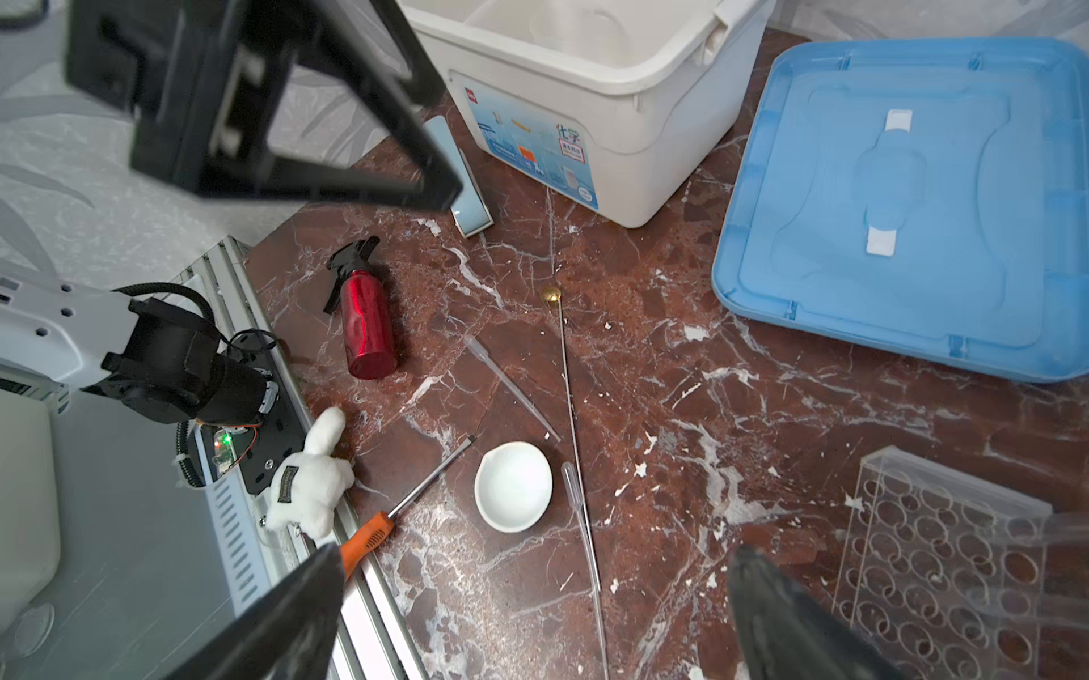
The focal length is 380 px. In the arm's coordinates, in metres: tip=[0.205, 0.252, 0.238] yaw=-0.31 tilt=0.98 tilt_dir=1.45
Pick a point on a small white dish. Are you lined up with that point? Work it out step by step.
Small white dish: pixel (512, 487)
Spot straight below the gripper: (609, 561)
Gap right in the image ≈ -0.073 m
Gap up in the image ≈ 0.051 m
Image right, in the arm's axes = (cos(yaw), sin(yaw)) = (cos(-0.31), sin(-0.31)) = (0.952, -0.305)
Image up, in the arm's axes = (-sin(yaw), cos(yaw)) = (0.305, 0.952)
Move = gap right * image right + gap up * image up = -0.073 * (0.952, -0.305) + 0.051 * (0.305, 0.952) = (-0.054, 0.071) m
New position = tip + move = (0.205, 0.252) + (-0.054, 0.071) = (0.151, 0.323) m
Length of the move = sqrt((-0.054)^2 + 0.071^2) = 0.089 m
Lined up (within 0.02 m)? 0.089 >= 0.02, so no
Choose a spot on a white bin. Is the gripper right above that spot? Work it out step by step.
White bin: pixel (599, 90)
Spot straight below the gripper: (609, 561)
Gap right in the image ≈ 0.036 m (measured parallel to the ground, though from here the point appears left of the landing spot)
Gap up in the image ≈ 0.260 m
Image right, in the arm's axes = (cos(yaw), sin(yaw)) = (cos(-0.31), sin(-0.31)) = (0.952, -0.305)
Image up, in the arm's axes = (-sin(yaw), cos(yaw)) = (0.305, 0.952)
Move = gap right * image right + gap up * image up = 0.036 * (0.952, -0.305) + 0.260 * (0.305, 0.952) = (0.114, 0.237) m
New position = tip + move = (0.205, 0.252) + (0.114, 0.237) = (0.319, 0.489) m
Length of the move = sqrt(0.114^2 + 0.237^2) = 0.263 m
Lined up (within 0.02 m)? 0.263 >= 0.02, so no
